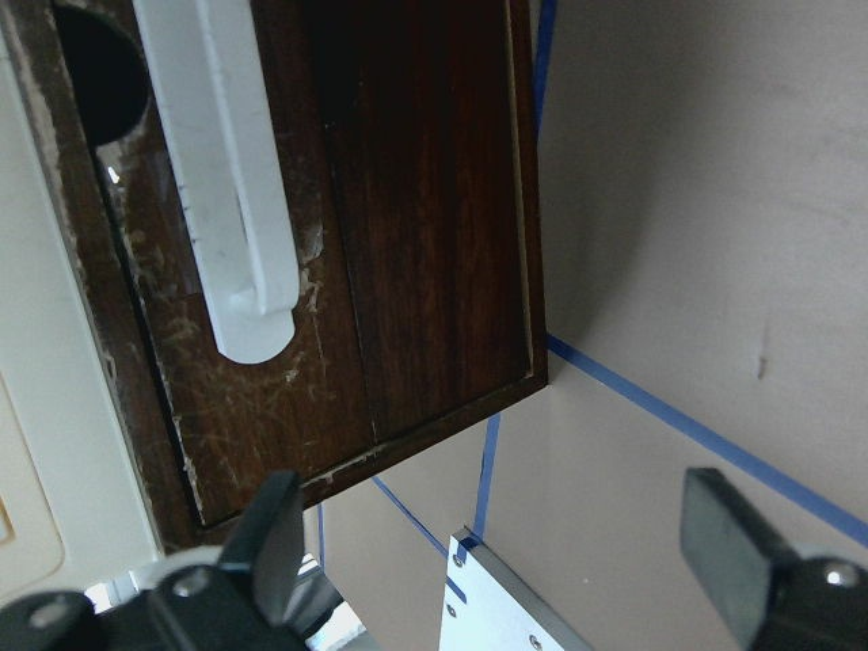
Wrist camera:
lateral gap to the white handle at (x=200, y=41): 88 mm to the left
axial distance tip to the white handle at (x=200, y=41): 59 mm
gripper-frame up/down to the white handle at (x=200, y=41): 116 mm up
